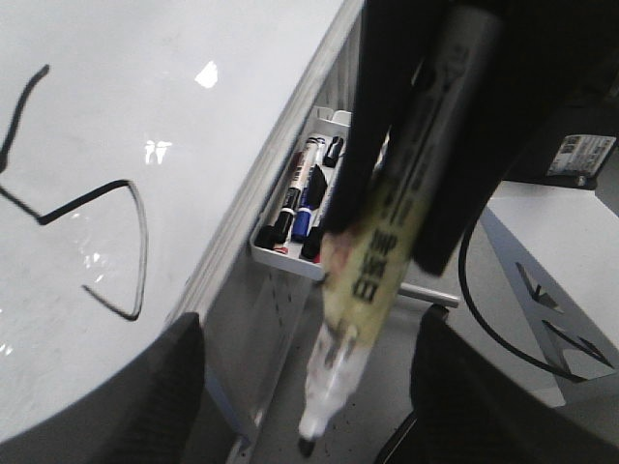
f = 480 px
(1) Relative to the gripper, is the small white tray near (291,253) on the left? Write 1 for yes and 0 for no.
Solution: 1
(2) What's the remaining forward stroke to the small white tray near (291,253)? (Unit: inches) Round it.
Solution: 13 in
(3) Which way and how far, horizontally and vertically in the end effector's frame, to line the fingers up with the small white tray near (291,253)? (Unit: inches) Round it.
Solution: left by 1 in / down by 5 in
